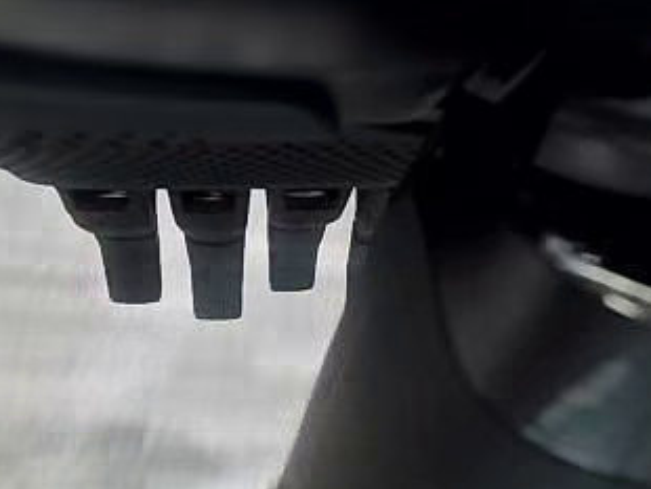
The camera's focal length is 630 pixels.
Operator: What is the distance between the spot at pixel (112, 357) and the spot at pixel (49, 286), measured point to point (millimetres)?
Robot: 74
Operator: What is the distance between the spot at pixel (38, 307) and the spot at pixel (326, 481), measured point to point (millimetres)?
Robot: 457
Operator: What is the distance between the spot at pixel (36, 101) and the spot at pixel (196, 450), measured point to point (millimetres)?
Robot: 457
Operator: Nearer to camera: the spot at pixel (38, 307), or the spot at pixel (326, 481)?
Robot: spot at pixel (326, 481)
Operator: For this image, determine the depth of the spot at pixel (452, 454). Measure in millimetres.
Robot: 57
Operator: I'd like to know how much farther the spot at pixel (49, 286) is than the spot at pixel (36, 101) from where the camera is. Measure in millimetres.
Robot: 415
